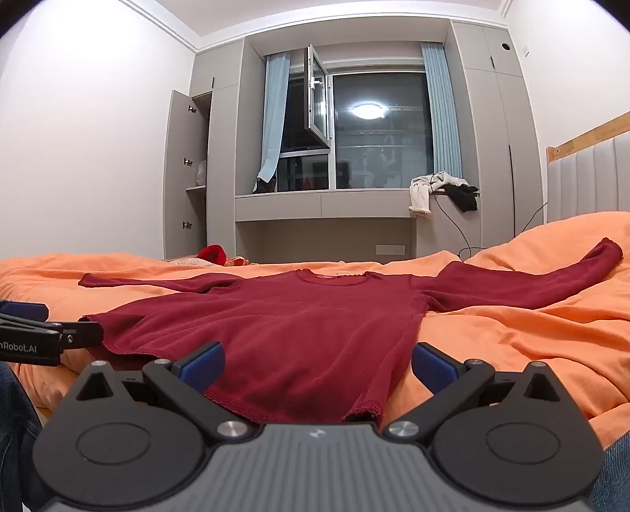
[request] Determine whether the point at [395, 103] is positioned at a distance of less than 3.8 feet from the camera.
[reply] No.
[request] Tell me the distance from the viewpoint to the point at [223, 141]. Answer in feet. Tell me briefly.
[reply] Somewhere near 7.0 feet.
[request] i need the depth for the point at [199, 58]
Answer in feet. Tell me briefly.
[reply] The camera is 6.9 feet from the point at [199, 58].
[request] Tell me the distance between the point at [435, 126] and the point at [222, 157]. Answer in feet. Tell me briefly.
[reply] I get 6.1 feet.
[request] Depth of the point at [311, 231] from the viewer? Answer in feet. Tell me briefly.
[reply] It's 8.6 feet away.
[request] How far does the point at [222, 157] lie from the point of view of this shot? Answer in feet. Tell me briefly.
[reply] Roughly 7.1 feet from the viewpoint.
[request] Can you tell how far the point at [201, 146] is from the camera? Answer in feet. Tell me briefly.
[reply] Estimated at 7.9 feet.
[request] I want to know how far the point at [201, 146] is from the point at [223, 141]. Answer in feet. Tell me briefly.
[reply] Estimated: 1.5 feet.
